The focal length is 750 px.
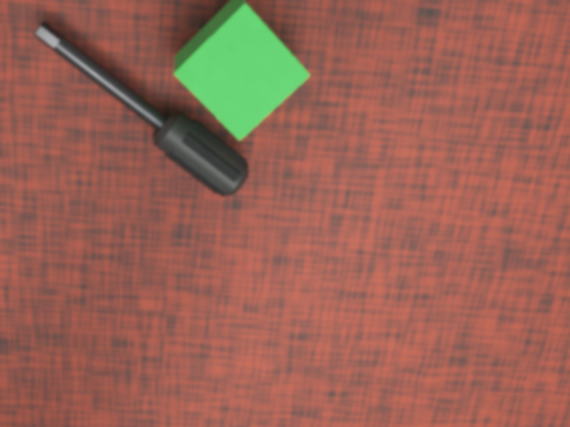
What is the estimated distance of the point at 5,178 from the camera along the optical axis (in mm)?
343

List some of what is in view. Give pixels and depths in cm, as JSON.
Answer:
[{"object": "block", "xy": [239, 67], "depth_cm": 30.0}, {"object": "screwdriver", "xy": [168, 127], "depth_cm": 32.5}]

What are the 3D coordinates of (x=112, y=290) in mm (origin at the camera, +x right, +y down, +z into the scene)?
(-87, 39, 372)

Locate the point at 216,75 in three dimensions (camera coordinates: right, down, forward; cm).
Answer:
(-2.7, -5.5, 30.0)

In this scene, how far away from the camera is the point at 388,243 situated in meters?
0.381

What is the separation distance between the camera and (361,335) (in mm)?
399

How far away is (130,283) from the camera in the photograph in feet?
1.219

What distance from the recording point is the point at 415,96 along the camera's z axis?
1.164 feet

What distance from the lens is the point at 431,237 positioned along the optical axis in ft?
1.257

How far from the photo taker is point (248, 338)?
1.285 ft

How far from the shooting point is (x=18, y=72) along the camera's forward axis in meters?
0.326
